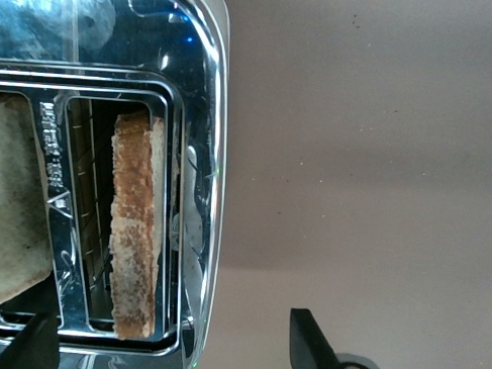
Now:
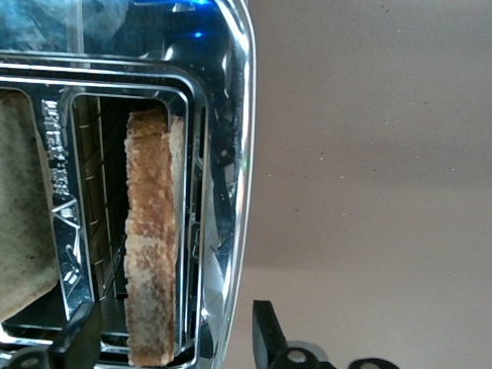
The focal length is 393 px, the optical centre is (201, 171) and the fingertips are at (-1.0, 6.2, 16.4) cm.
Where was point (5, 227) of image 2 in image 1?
[5, 217]
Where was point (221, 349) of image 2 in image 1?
[201, 335]
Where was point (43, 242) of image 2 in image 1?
[39, 234]
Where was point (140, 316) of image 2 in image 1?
[124, 288]
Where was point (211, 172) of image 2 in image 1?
[188, 166]
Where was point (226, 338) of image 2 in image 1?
[206, 326]
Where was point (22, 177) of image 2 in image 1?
[21, 172]
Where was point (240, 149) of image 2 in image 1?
[214, 145]
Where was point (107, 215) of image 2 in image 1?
[97, 210]
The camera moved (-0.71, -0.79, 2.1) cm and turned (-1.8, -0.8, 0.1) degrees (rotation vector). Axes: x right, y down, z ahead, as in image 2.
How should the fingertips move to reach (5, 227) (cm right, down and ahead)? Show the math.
In image 1: (5, 217)
Lens distortion: small
Corrected for the turn = (5, 217) rotated by (1.8, 0.8, -0.1) degrees = (12, 205)
Parallax in y = 205 - 227 = -22 px
Pixels from centre = 205 - 171 = 34 px
Depth = (focal length * move down - pixels from centre * move ahead) / parallax = (393 * (-0.79) - 34 * 2.1) / (-22) = (-310.47 - 71.4) / (-22) = -381.87 / (-22) = 17.4 cm
Right of the camera = (x - centre x) * depth / focal length = (5 - 201) * 17.4 / 393 = -8.7 cm
Down from the camera = (y - centre y) * depth / focal length = (227 - 171) * 17.4 / 393 = 2.5 cm
Offset = (right, down, depth) - fingertips = (-8.7, 2.5, 17.4) - (-1.0, 6.2, 16.4) = (-7.7, -3.7, 1.0) cm
Between the fingers? no
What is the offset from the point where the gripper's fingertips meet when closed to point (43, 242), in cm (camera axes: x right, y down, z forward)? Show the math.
In image 1: (39, 234)
Lens distortion: small
Corrected for the turn = (39, 234) rotated by (1.8, 0.8, -0.1) degrees = (46, 221)
Parallax in y = 221 - 242 = -21 px
Pixels from centre = 221 - 171 = 50 px
Depth = (focal length * move down - pixels from centre * move ahead) / parallax = (393 * (-0.79) - 50 * 2.1) / (-21) = (-310.47 - 105) / (-21) = -415.47 / (-21) = 19.8 cm
Right of the camera = (x - centre x) * depth / focal length = (43 - 201) * 19.8 / 393 = -8.0 cm
Down from the camera = (y - centre y) * depth / focal length = (242 - 171) * 19.8 / 393 = 3.6 cm
Offset = (right, down, depth) - fingertips = (-8.0, 3.6, 19.8) - (-1.0, 6.2, 16.4) = (-7.0, -2.6, 3.4) cm
Between the fingers? no
